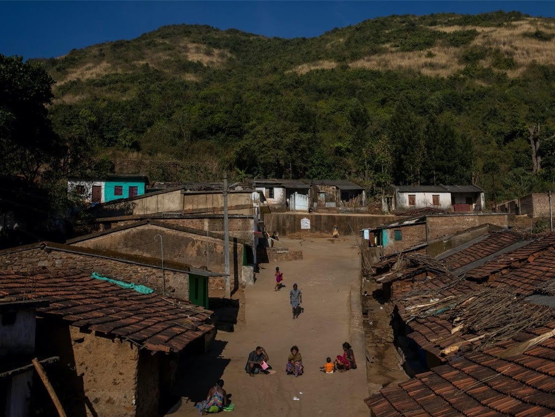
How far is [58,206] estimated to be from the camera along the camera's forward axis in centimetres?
2559

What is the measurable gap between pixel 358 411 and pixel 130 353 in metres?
5.08

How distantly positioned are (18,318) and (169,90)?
6361 cm

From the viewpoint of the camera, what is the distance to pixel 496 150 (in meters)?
54.4

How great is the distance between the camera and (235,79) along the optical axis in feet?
262

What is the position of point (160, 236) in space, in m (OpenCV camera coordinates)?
(-4.15, 1.00, 18.56)

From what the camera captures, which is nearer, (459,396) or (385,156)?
(459,396)

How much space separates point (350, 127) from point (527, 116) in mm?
21453

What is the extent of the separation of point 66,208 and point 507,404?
23988mm

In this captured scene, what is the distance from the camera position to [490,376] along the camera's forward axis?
23.6 feet

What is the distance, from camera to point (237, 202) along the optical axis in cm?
3041

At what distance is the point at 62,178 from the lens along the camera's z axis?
27558mm

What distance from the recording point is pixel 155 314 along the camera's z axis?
11342 millimetres

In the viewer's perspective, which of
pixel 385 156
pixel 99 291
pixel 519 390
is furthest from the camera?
pixel 385 156

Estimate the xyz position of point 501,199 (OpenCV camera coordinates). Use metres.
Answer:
(19.70, -0.83, 45.98)

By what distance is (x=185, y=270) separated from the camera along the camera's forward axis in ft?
48.2

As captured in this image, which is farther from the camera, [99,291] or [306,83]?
[306,83]

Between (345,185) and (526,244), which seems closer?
(526,244)

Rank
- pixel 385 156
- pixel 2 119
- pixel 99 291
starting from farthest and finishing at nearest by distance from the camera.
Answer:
1. pixel 385 156
2. pixel 2 119
3. pixel 99 291

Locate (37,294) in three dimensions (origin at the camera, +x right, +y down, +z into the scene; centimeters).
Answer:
(-442, 158, 967)

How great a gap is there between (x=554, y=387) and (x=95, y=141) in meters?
26.2

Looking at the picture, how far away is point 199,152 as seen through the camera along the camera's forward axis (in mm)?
51456

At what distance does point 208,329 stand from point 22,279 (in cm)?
395
